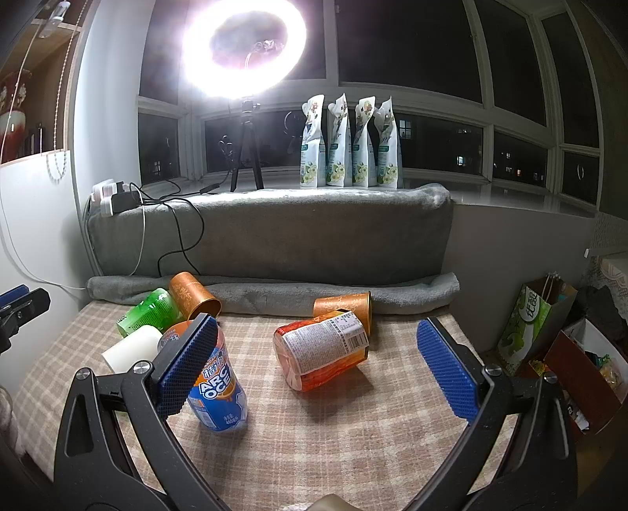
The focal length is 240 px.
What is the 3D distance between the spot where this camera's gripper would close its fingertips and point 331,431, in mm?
184

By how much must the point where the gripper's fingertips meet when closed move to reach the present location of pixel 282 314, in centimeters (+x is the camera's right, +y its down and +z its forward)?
(-5.9, 7.8, 28.1)

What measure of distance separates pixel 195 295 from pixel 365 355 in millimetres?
272

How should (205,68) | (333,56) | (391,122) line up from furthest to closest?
(333,56), (391,122), (205,68)

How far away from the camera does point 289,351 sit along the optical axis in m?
0.239

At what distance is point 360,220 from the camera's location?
408 millimetres

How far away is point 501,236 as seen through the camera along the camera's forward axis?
413mm

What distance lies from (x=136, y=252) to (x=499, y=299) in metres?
0.884

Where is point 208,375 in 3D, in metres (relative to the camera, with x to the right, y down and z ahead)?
(-0.093, 0.111, 0.175)

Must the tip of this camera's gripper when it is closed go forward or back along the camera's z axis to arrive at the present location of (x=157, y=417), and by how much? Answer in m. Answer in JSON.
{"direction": "back", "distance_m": 0.087}

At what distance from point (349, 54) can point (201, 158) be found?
0.918 metres

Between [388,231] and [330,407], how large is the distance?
30.0 centimetres

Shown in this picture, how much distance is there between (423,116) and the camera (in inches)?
39.68

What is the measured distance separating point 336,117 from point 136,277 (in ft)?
1.971

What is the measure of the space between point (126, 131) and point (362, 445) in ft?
3.231

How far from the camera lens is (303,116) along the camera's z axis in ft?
3.401

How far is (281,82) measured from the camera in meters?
0.938

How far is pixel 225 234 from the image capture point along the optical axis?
1.383 feet

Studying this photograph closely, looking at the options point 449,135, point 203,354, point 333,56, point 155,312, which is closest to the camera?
point 203,354

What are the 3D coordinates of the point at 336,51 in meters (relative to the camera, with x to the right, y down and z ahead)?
(0.102, -0.945, 0.874)

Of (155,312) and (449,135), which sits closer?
(155,312)

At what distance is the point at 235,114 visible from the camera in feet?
3.322

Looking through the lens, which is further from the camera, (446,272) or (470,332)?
(470,332)

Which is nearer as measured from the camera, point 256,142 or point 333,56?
point 256,142

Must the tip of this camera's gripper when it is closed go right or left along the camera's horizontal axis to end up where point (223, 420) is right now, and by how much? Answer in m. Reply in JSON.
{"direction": "left", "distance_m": 0.096}

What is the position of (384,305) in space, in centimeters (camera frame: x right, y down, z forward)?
(11.5, 9.5, 38.6)

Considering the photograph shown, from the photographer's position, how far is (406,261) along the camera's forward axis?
0.436 m
